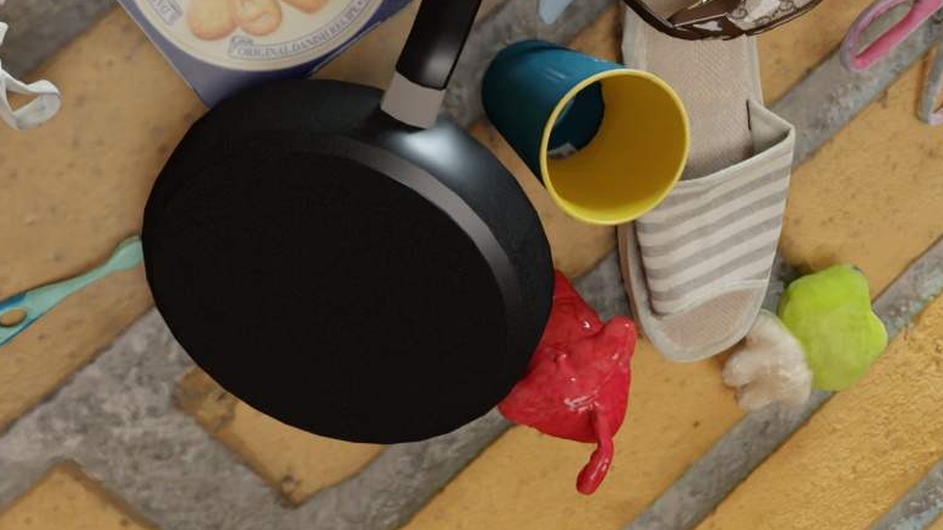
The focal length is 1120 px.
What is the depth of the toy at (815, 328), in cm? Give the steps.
Edge pixels: (723, 380), (881, 320)
True size ≈ 11.2 cm
Apparent size = √((881 − 723)² + (380 − 320)²) = 169 px
Depth = focal length × true size ÷ apparent size = 1120 × 11.2 ÷ 169 = 74.2 cm
